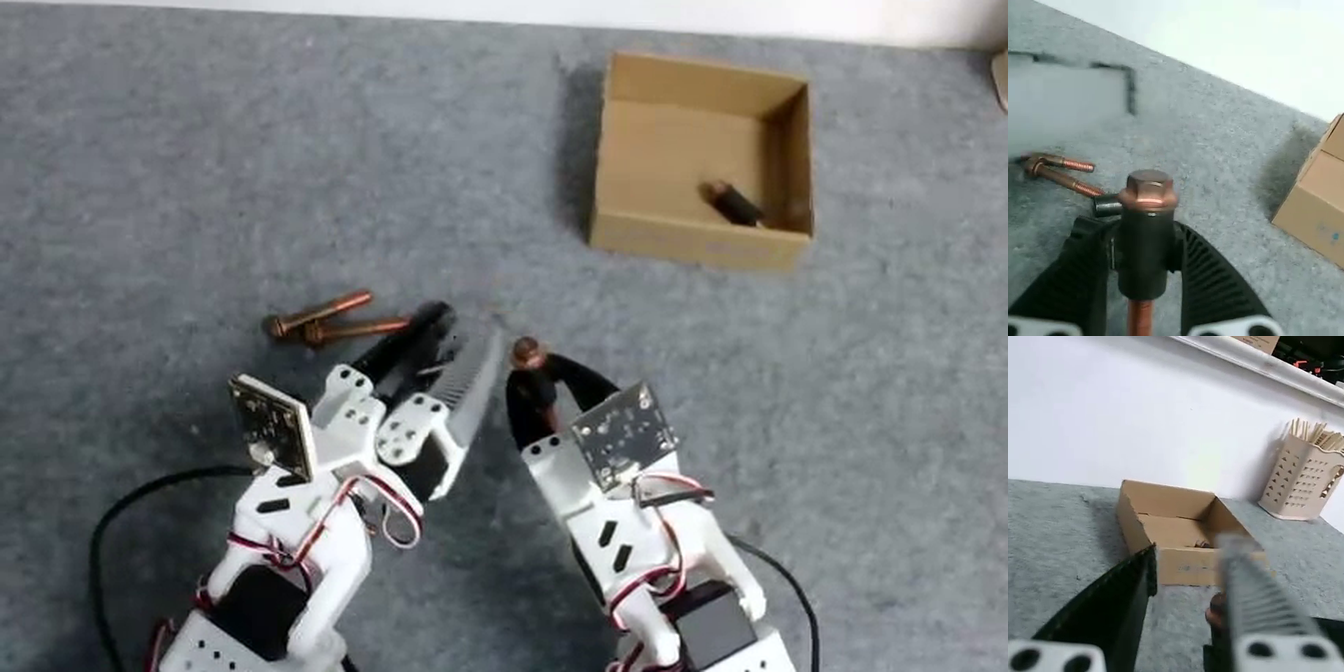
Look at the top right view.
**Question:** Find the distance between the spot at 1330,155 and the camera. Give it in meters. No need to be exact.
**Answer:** 0.37 m from the camera.

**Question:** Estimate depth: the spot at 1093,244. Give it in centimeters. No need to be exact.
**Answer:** Close to 10 cm.

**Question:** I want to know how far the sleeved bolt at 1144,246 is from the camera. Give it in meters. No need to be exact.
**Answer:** Around 0.11 m.

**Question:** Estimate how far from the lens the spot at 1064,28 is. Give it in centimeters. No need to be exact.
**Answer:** The camera is 52 cm from the spot at 1064,28.

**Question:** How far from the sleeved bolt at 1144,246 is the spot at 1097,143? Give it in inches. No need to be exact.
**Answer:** Approximately 9 in.

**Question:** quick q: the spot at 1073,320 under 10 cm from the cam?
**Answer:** Yes.

